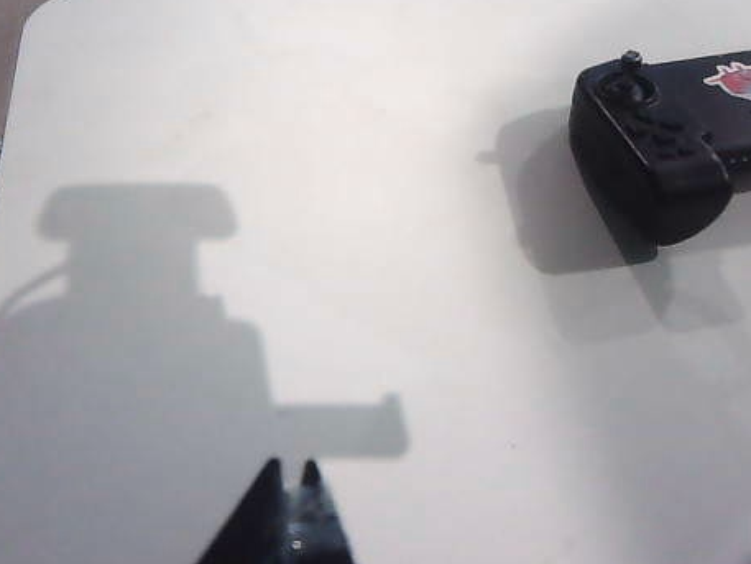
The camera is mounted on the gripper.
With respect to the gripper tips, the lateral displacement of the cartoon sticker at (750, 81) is 0.21 m right.
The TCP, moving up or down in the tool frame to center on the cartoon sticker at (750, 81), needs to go 0.06 m down.
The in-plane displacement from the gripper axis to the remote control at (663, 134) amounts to 0.15 m right and 0.07 m down.
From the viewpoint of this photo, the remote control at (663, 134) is 0.35 m away.
